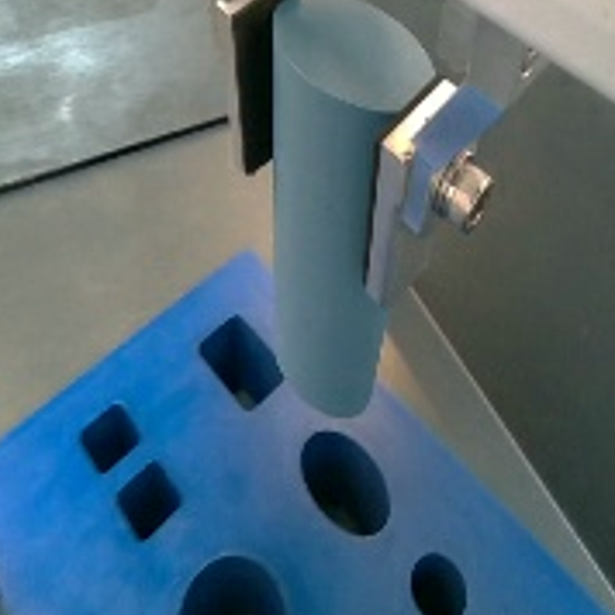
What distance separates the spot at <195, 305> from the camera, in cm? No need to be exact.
29cm.
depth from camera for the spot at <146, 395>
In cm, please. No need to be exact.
26cm.
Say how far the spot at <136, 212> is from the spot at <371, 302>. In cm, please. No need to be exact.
30cm.
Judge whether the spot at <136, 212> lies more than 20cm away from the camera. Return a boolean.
True
